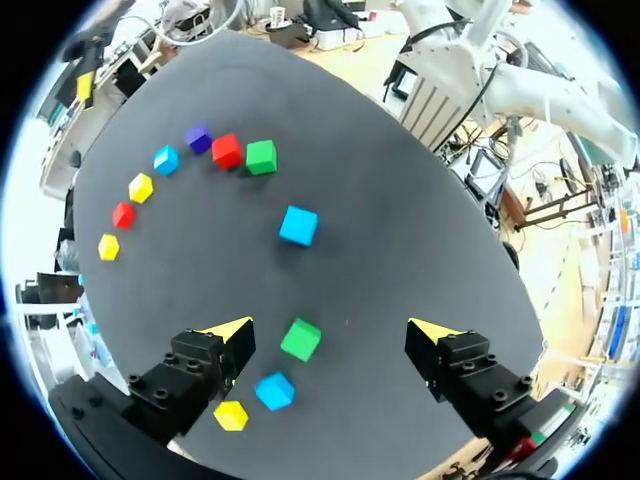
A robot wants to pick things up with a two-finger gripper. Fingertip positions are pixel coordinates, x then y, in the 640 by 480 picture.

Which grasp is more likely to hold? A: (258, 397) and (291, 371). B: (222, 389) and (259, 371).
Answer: A

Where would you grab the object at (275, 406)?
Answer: [[254, 395], [300, 375]]

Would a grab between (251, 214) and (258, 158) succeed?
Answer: No

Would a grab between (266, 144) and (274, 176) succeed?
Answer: Yes

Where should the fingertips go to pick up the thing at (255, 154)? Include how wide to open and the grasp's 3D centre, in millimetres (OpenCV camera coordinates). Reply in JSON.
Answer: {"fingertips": [[244, 165], [285, 158]], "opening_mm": 53, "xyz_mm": [-80, -102, 236]}

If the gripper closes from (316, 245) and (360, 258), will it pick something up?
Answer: No

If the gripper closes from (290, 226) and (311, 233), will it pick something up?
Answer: No

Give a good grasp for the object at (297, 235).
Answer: [[278, 222], [324, 236]]

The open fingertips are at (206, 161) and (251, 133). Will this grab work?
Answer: Yes

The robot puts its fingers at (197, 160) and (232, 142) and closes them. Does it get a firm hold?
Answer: No

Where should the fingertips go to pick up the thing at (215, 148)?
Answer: [[213, 163], [249, 147]]

